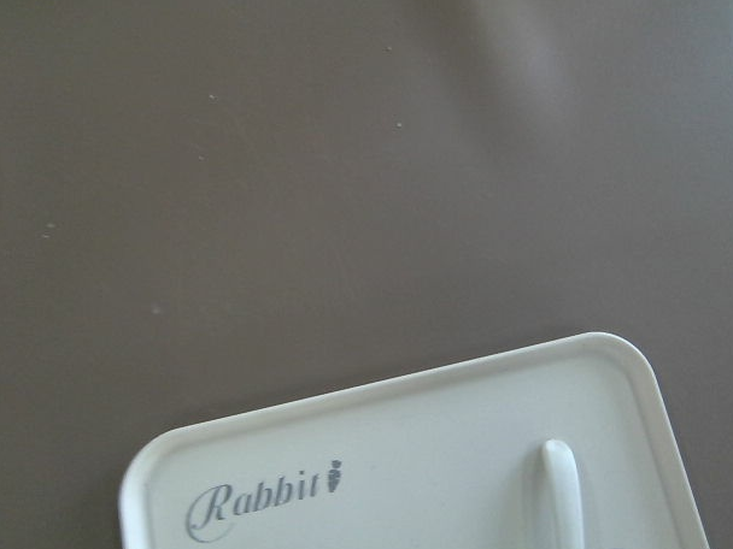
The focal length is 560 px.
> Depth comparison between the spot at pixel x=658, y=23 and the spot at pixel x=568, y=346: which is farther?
the spot at pixel x=658, y=23
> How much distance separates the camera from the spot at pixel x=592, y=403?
about 33 cm
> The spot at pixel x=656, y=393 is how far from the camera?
about 33 cm
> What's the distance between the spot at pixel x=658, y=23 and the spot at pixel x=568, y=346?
about 25 cm
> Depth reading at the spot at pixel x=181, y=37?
about 37 cm
